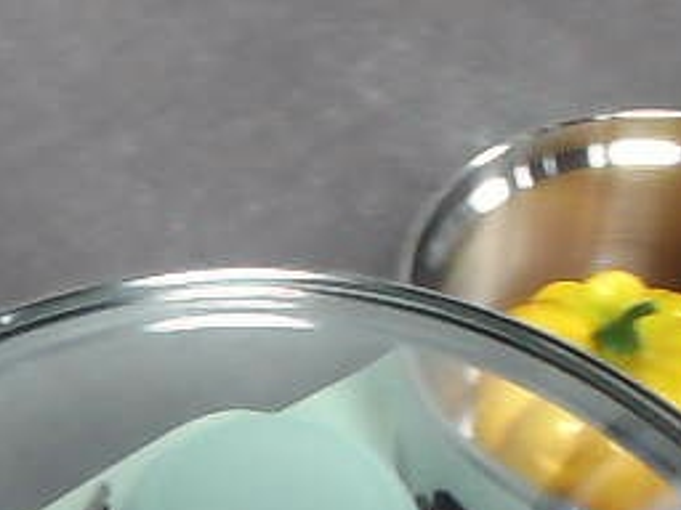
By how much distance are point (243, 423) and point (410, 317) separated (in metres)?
0.077

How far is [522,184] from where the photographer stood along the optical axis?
1.256 ft

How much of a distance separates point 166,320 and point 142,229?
385mm

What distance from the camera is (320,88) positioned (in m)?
0.623

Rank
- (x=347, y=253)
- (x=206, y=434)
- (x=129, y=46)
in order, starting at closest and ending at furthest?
(x=206, y=434)
(x=347, y=253)
(x=129, y=46)

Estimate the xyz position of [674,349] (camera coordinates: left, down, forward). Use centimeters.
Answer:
(-10.3, 2.9, 38.2)

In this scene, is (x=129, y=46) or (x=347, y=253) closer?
(x=347, y=253)

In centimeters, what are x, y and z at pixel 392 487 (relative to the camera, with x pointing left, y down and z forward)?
(-0.5, 2.1, 10.9)

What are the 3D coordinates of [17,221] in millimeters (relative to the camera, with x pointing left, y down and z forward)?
(154, -16, 569)

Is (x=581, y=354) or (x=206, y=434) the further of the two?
(x=581, y=354)

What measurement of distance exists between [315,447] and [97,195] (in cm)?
48.2

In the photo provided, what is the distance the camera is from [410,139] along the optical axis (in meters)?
0.596

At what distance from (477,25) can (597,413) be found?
49.9 cm

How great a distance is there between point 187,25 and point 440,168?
17.3 centimetres

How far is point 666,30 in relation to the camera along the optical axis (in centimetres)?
64.3

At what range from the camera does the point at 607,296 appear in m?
0.398

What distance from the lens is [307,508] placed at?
0.106 m

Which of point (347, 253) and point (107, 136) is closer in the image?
point (347, 253)

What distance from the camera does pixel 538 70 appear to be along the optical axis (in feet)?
2.059

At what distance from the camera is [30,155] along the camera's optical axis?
1.958ft

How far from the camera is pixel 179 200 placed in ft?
1.885

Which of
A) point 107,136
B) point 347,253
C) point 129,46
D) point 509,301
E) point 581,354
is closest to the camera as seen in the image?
point 581,354

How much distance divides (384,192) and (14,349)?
15.94 inches
